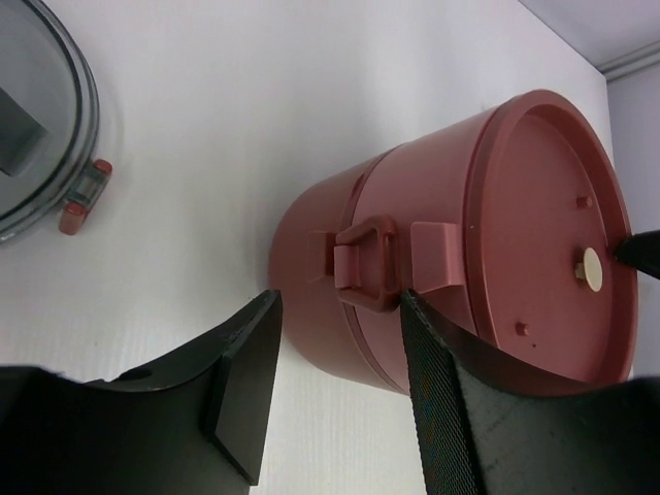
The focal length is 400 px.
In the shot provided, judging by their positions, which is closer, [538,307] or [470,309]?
[470,309]

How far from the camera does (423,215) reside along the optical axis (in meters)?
0.15

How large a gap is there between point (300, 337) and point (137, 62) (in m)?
0.19

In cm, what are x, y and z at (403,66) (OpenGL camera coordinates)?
(6.4, 17.0, -37.6)

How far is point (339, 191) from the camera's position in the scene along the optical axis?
213mm

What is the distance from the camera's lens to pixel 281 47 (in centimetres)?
29.6

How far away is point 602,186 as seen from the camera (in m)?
0.21

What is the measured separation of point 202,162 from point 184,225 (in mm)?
42

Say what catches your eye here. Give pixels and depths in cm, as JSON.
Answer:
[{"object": "grey round rimmed dish", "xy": [41, 113], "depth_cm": 17.4}, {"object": "side clasp", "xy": [361, 263], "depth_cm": 16.6}, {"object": "red clip", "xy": [88, 191], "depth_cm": 18.2}]

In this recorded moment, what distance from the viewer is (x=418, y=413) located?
11.7 cm

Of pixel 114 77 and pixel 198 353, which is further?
pixel 114 77

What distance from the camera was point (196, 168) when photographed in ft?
0.81

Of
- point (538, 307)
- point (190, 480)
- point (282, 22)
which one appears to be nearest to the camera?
point (190, 480)

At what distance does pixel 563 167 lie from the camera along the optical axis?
0.19 metres

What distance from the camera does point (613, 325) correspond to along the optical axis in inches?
8.16

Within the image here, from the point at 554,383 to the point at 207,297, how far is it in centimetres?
20.9

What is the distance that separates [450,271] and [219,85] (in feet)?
0.69

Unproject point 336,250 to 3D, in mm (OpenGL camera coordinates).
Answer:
(1, -1, -172)
